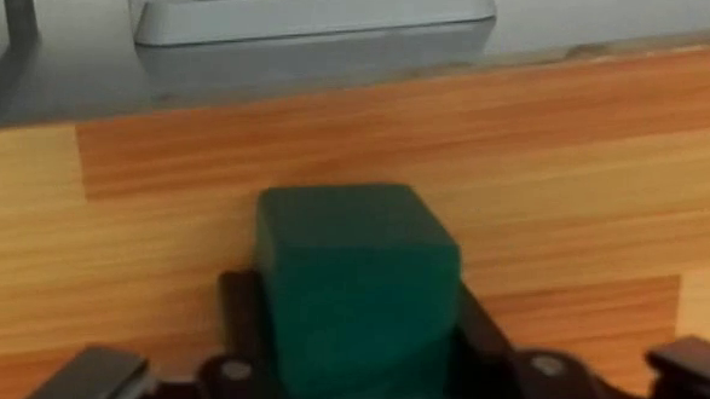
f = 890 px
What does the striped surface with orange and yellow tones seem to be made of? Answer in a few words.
Wood or wood-look laminate
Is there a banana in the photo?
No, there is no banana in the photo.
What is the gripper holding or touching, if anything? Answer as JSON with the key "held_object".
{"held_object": "green block"}
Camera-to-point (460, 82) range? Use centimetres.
17 cm.
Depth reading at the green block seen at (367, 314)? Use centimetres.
14 cm.
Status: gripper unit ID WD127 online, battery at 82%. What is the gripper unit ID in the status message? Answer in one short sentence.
The gripper unit ID is WD127.
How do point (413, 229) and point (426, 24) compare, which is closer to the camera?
Point (413, 229).
